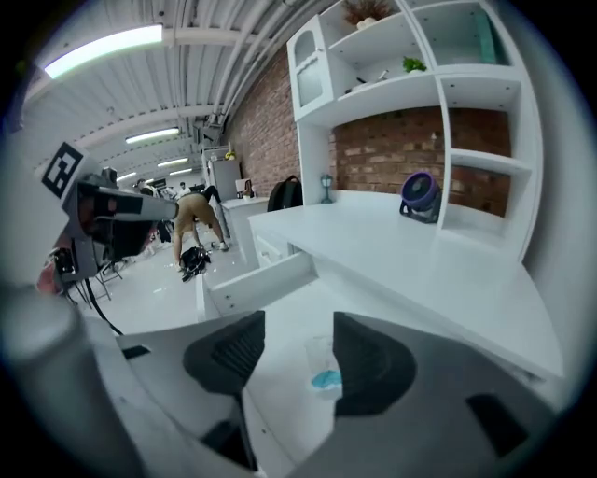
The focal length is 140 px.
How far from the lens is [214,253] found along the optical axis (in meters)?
2.054

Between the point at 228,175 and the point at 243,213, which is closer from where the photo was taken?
the point at 243,213

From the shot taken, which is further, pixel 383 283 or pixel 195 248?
pixel 195 248

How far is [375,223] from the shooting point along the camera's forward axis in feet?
1.471

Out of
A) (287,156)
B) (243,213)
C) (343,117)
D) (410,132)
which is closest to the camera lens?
(410,132)

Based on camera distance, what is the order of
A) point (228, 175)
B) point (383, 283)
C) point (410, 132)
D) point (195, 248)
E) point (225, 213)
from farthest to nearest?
point (228, 175) → point (225, 213) → point (195, 248) → point (410, 132) → point (383, 283)

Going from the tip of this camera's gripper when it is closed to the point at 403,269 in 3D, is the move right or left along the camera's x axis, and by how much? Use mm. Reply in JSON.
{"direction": "right", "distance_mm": 190}

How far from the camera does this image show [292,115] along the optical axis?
1.054 metres

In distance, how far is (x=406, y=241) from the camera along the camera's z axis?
12.14 inches

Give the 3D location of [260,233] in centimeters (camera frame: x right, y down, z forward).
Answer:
(-16.7, -2.8, 59.5)

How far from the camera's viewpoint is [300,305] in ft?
1.064

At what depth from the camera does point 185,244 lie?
2.510 metres

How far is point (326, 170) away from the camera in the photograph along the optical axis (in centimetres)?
87.8

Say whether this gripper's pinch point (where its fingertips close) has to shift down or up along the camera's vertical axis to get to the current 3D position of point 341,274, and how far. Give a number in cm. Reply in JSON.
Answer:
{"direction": "down", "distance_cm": 2.9}

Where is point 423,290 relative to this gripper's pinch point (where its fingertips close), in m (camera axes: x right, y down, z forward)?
(0.190, 0.021, 0.055)

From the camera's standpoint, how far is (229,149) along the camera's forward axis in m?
2.546

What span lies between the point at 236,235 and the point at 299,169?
3.631 ft

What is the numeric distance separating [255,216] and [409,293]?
68.8 cm

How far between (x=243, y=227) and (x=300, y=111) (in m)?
1.256

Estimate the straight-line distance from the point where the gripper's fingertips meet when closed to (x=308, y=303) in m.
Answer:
0.245

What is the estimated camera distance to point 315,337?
24.2 centimetres

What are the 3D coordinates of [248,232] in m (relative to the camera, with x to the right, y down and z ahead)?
(-0.590, -0.088, 1.583)

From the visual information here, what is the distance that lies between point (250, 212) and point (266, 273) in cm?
134.8

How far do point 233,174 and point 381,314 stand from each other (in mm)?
2884

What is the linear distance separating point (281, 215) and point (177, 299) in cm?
152.1

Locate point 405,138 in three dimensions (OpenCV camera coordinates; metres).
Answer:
(0.533, -0.513, 0.518)

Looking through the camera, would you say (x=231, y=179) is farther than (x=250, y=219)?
Yes
